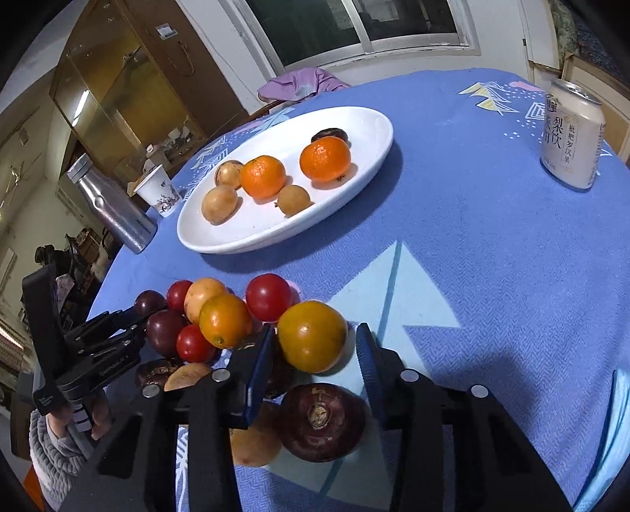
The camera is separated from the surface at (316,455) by 88 millimetres.
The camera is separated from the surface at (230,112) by 1131 millimetres.
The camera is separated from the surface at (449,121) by 225 millimetres.
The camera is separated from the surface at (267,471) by 102 millimetres.
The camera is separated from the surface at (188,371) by 122 millimetres.
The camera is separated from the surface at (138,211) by 343 millimetres.
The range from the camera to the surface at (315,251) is 186 millimetres.
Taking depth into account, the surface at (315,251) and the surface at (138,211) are 367 millimetres apart.
